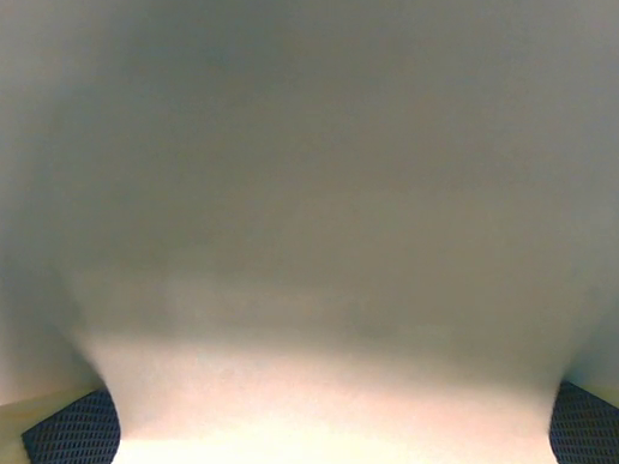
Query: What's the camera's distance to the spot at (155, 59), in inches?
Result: 2.7 in
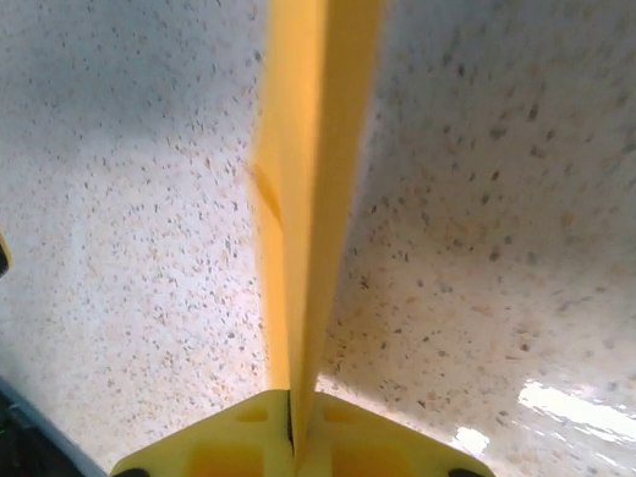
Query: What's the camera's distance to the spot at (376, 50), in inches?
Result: 6.0 in
